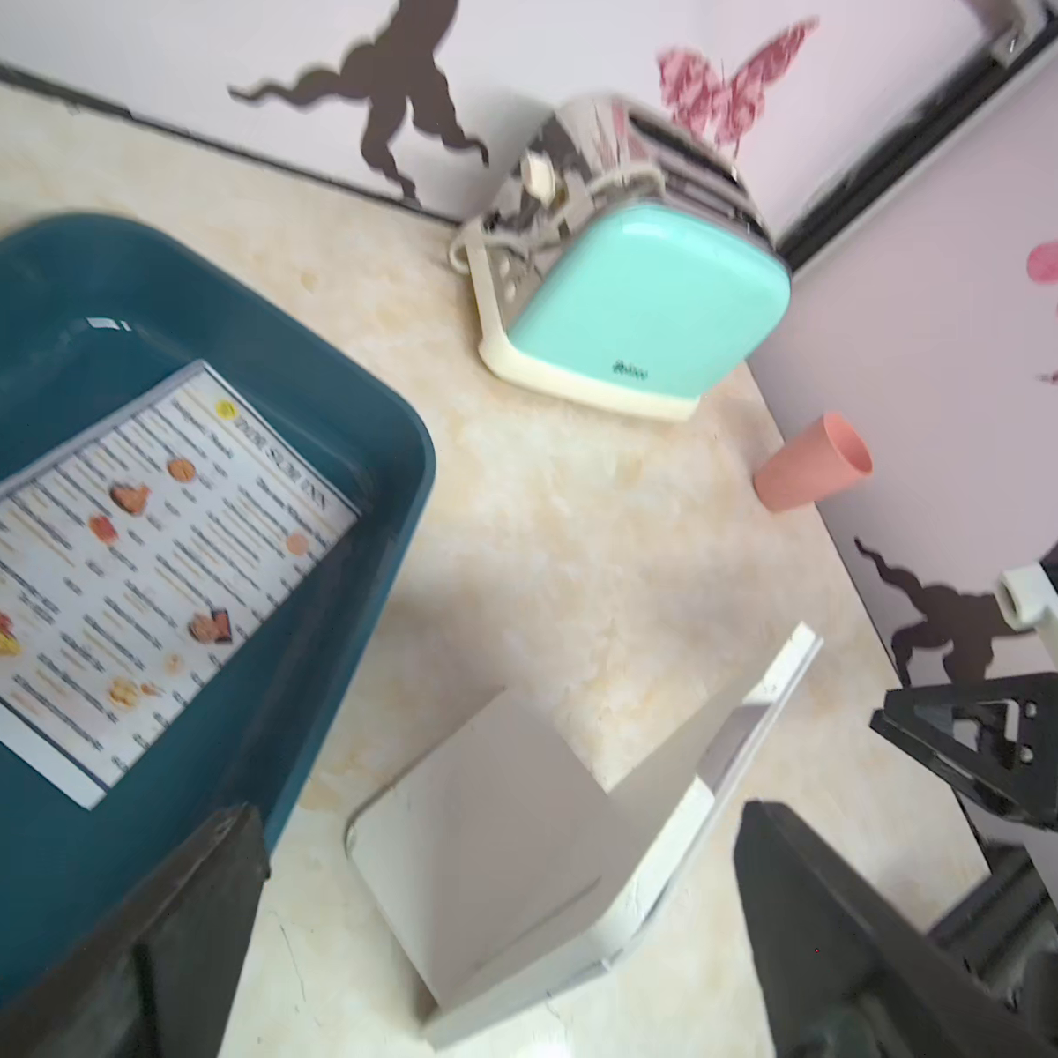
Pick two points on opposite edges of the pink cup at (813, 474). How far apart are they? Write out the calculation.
Physical size ~ 7.0 cm
Opposite edges: (794, 437), (825, 497)
Size in pixels = sqrt((825 - 794)**2 + (497 - 437)**2) = 68 px
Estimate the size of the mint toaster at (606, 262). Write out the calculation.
Physical size ~ 27.1 cm
Opposite edges: (505, 182), (734, 365)
Size in pixels = sqrt((734 - 505)**2 + (365 - 182)**2) = 293 px
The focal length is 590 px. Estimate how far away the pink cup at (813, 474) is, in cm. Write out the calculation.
Distance = focal length * physical size / size in pixels = 590 * 7.0 / 68 = 60.7 cm
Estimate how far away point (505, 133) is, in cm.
61.0
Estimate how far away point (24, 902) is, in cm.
24.1
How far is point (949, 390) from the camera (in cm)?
71.3
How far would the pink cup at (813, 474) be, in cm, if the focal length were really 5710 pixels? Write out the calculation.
Distance = focal length * physical size / size in pixels = 5710 * 7.0 / 68 = 587.8 cm
